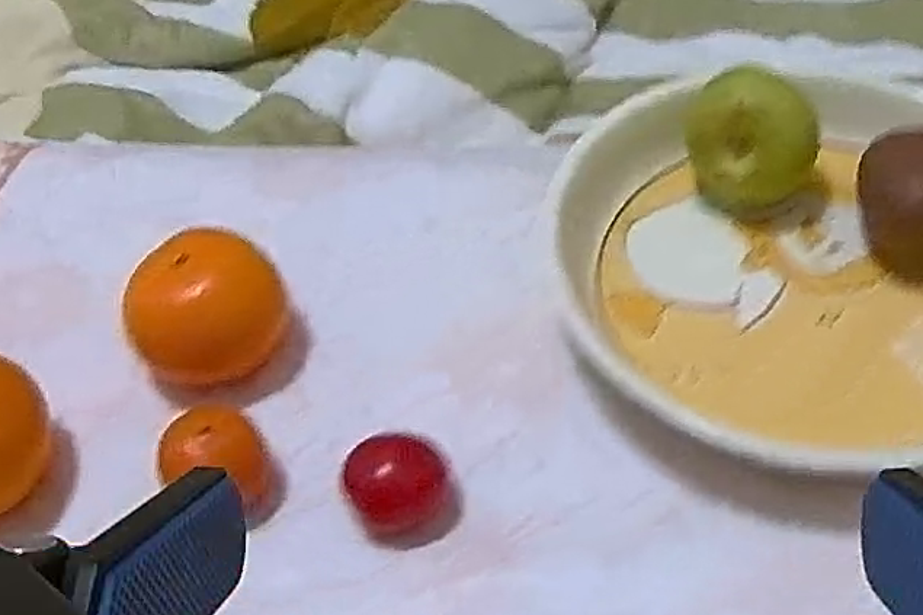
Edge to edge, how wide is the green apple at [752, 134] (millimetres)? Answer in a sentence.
The true width of the green apple at [752, 134] is 49 millimetres.
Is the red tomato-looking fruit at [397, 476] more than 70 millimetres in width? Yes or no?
No
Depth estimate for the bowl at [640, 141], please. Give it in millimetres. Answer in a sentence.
The depth of the bowl at [640, 141] is 423 millimetres.
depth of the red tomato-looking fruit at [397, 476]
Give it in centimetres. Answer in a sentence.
The range from the camera to the red tomato-looking fruit at [397, 476] is 31 centimetres.
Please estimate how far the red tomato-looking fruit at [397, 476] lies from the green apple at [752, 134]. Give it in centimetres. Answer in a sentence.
The straight-line distance between the red tomato-looking fruit at [397, 476] and the green apple at [752, 134] is 18 centimetres.
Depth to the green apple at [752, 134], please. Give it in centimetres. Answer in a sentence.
The z-distance from the camera to the green apple at [752, 134] is 39 centimetres.
